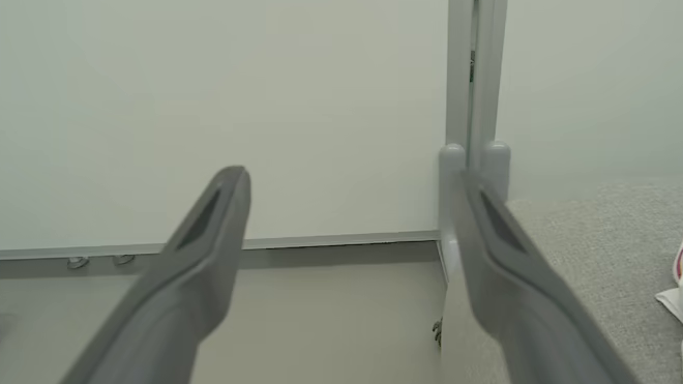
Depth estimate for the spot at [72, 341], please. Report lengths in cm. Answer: 79.8 centimeters
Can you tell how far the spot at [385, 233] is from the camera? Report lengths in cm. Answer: 84.8 centimeters
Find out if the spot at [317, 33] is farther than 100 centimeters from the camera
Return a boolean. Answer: False
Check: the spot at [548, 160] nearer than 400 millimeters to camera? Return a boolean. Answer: False
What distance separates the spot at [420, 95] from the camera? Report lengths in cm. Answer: 72.1 centimeters
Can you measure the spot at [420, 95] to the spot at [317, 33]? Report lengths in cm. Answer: 17.2 centimeters
